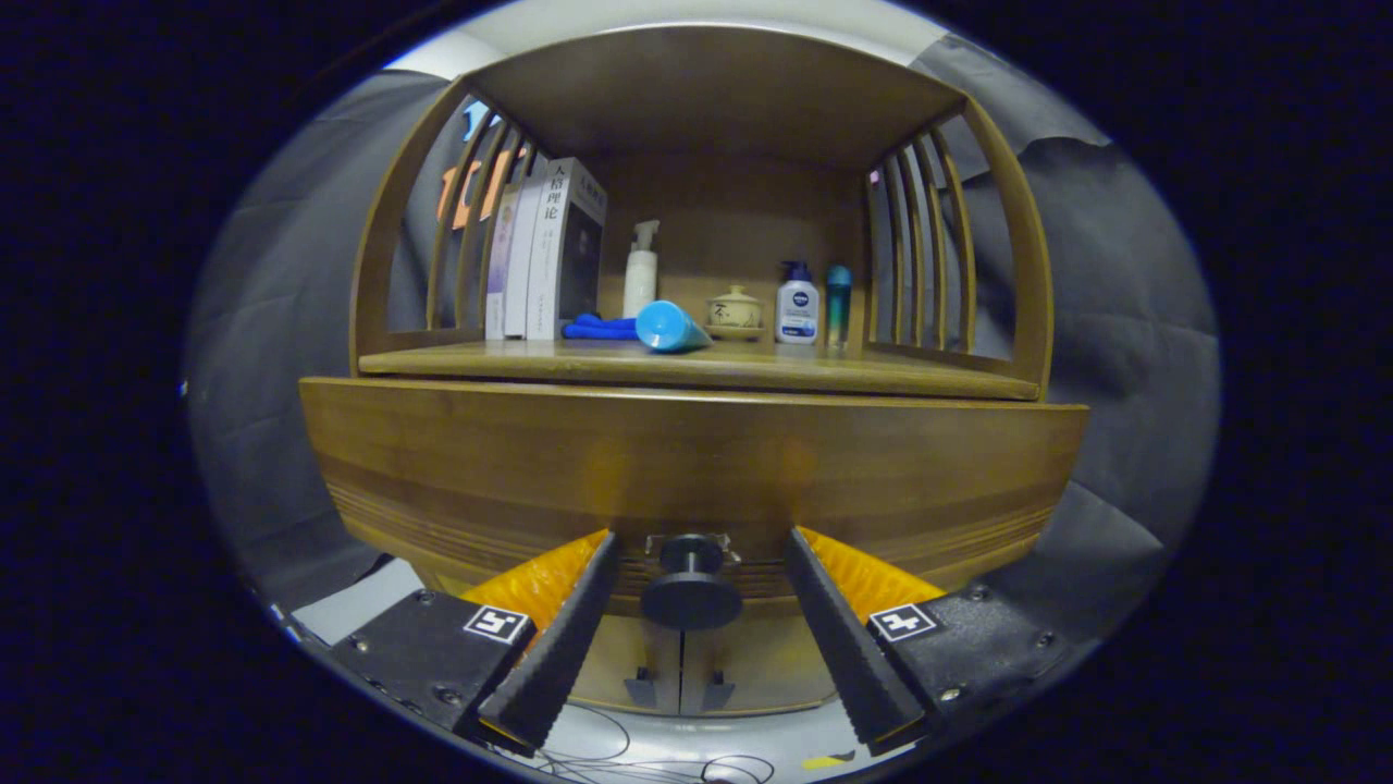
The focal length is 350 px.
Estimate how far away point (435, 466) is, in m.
0.142
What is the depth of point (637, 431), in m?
0.138
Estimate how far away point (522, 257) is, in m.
0.336
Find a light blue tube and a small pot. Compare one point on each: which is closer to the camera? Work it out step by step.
Light blue tube: at (669, 333), depth: about 19.8 cm
Small pot: at (732, 308), depth: about 43.1 cm
Compare the depths: 19.8 < 43.1
Answer: light blue tube
